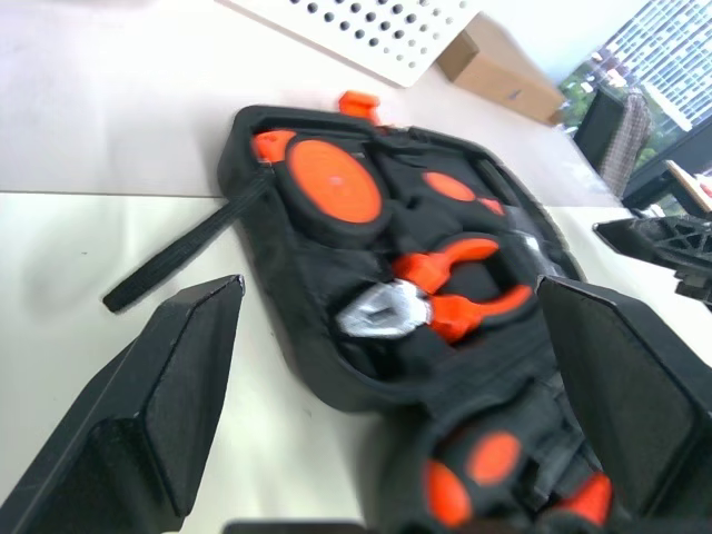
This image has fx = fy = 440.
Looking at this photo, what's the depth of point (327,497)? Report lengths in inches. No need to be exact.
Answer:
About 6 in.
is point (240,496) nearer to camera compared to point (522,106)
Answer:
Yes.
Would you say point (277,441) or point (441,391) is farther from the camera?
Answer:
Point (441,391) lies farther out.
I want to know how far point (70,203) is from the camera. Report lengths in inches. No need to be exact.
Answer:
That's 6 in.
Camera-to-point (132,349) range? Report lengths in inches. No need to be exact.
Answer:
Around 3 in.
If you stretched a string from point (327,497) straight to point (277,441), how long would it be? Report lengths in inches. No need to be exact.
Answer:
I get 1 in.
